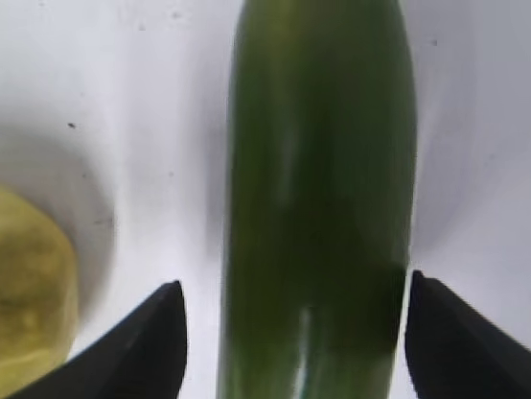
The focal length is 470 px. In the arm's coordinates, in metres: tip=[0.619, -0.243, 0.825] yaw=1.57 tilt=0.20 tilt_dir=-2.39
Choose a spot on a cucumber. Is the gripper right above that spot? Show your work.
Cucumber: pixel (318, 231)
Where the gripper would land: (296, 311)
Gap right in the picture ~ 0.006 m
Gap up in the picture ~ 0.025 m
Picture right, in the arm's axes = (cos(yaw), sin(yaw)) = (cos(1.57), sin(1.57)) = (0.001, 1.000)
Picture up, in the arm's axes = (-sin(yaw), cos(yaw)) = (-1.000, 0.001)
Move = gap right * picture right + gap up * picture up = 0.006 * (0.001, 1.000) + 0.025 * (-1.000, 0.001) = (-0.025, 0.006) m
Goal = tip + move = (0.619, -0.243) + (-0.025, 0.006) = (0.594, -0.237) m
Distance to move = sqrt((-0.025)**2 + 0.006**2) = 0.026 m
Lined up (within 0.02 m)? 0.026 >= 0.02, so no
